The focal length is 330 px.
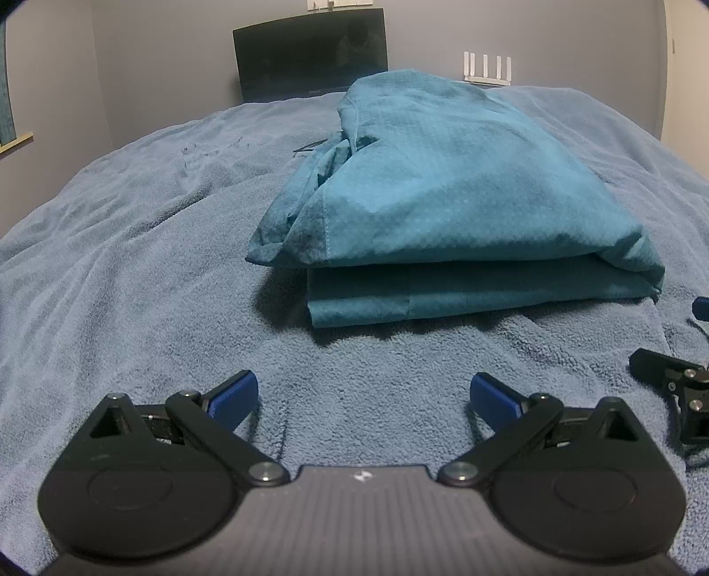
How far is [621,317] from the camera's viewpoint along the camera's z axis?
165 millimetres

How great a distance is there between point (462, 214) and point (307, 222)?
0.076m

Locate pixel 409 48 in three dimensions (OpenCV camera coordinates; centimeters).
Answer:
(24.8, -130.6, 136.8)

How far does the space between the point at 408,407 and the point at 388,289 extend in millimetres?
61

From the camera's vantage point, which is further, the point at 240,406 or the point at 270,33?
the point at 270,33

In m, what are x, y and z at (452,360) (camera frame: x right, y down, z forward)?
(0.046, 0.032, 0.164)

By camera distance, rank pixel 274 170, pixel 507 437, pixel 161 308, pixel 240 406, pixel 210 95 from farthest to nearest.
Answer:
pixel 210 95
pixel 274 170
pixel 161 308
pixel 240 406
pixel 507 437

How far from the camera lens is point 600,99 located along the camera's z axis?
1.429 m

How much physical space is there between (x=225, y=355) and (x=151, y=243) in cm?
16.1

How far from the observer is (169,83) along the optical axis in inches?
55.37

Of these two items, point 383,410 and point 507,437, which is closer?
point 507,437

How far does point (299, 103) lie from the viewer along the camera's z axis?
74.3 centimetres

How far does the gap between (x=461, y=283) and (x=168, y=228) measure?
263 mm

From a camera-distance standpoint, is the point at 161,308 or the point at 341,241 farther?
the point at 161,308

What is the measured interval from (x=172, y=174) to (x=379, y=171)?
35.8cm

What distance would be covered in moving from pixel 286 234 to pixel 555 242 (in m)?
0.141

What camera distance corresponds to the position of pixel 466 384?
0.153 metres

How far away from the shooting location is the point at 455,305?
17.2 cm

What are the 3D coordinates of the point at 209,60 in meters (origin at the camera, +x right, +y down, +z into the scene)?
(-0.850, -1.322, 1.361)

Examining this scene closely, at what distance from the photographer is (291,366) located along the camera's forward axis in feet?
0.559

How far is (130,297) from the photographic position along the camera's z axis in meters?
0.208

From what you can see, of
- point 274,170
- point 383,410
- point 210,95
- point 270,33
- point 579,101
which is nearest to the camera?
point 383,410

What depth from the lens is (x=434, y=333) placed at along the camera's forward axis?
0.581ft
